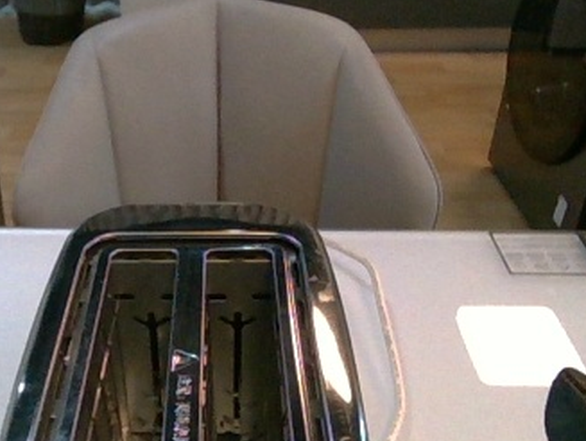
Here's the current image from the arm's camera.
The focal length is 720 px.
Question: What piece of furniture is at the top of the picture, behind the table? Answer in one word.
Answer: Chair

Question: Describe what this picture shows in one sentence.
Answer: A shiny dark toaster with two long slots sits on a white table, with a greyish-beige chair behind it and a wooden floor in the background.

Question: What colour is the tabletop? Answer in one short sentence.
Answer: The tabletop is white.

Question: Can you tell how much farther the camera is from the point seen at column 221, row 113 than from pixel column 585, row 312 (centimeters)? Write numbers in words.
Answer: twenty-one centimetres

